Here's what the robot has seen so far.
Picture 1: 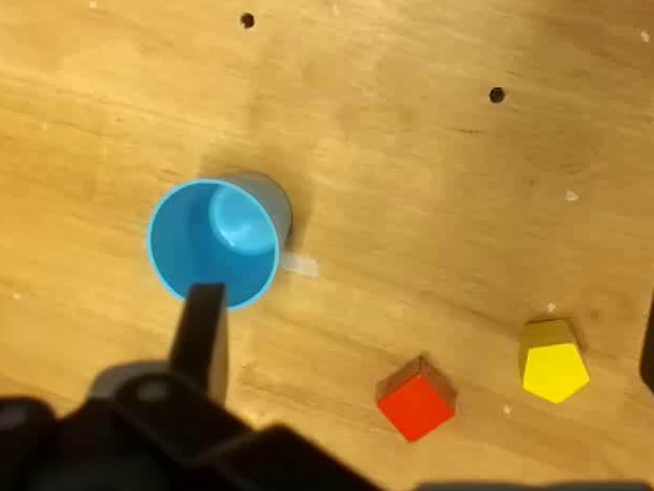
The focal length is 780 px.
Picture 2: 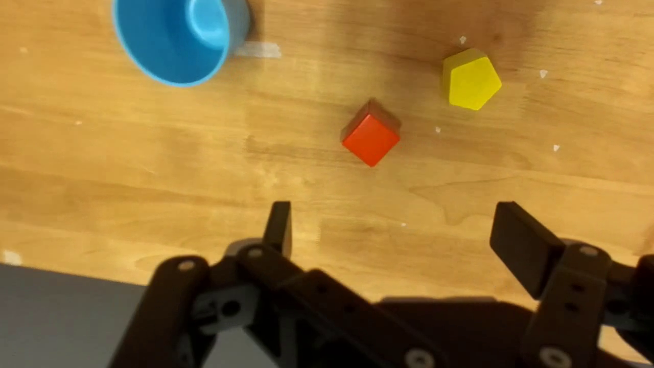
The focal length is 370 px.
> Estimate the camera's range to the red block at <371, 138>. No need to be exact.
31 cm
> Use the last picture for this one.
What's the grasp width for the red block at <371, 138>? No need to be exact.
4 cm
